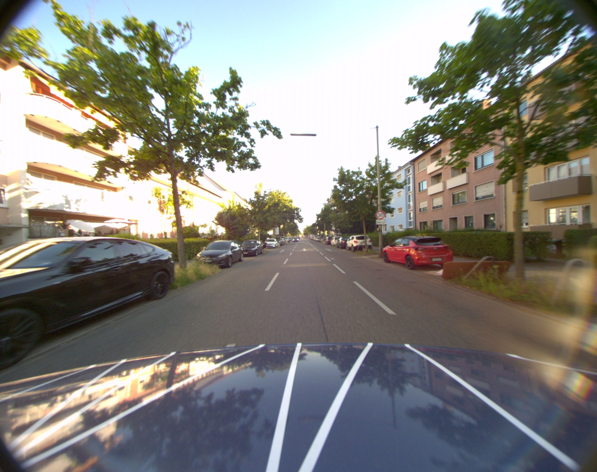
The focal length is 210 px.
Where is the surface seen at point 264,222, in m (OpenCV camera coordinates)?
(-3.85, -1.78, 22.91)

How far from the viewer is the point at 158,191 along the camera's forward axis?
76.5ft

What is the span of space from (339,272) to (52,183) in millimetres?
19385

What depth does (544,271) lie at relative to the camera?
26.2 ft

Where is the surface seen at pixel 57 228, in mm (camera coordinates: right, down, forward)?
(-14760, -608, 12791)

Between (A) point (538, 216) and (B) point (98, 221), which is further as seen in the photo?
(B) point (98, 221)

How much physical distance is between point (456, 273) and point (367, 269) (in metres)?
4.29

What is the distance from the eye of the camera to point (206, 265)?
10731 millimetres

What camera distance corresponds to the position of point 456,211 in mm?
22358

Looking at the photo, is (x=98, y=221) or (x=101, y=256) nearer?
(x=101, y=256)

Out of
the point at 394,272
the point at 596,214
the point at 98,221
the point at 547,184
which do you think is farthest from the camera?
the point at 98,221

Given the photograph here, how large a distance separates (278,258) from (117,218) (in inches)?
540

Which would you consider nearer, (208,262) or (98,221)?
(208,262)

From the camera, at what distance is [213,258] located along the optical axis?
36.0 feet

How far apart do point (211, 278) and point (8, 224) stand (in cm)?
1323

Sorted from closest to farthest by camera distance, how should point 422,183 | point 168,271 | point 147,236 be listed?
1. point 168,271
2. point 147,236
3. point 422,183

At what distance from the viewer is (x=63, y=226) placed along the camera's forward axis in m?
12.9

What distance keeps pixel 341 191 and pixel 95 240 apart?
19469mm

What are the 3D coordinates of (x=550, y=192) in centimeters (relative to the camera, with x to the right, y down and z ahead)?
(1569, -285, 1310)

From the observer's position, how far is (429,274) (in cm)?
844

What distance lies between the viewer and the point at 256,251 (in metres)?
18.2

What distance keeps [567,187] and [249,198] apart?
23184 mm

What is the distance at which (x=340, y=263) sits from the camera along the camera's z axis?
1291cm
